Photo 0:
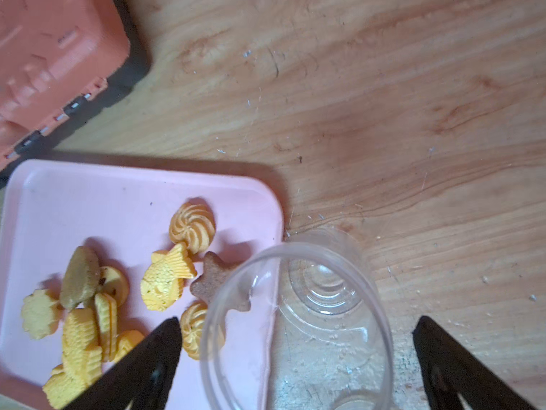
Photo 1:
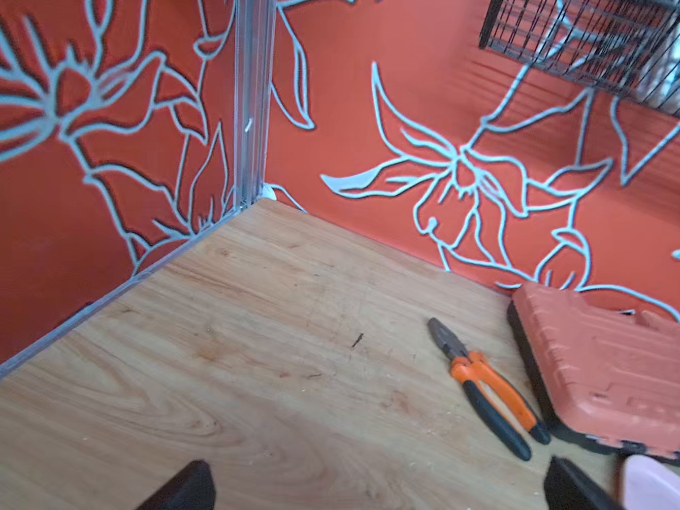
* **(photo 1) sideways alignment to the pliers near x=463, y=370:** right: 9 centimeters
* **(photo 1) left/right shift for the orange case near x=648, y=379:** right: 29 centimeters
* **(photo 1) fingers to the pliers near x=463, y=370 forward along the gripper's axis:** 22 centimeters
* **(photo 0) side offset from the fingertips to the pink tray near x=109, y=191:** left: 19 centimeters
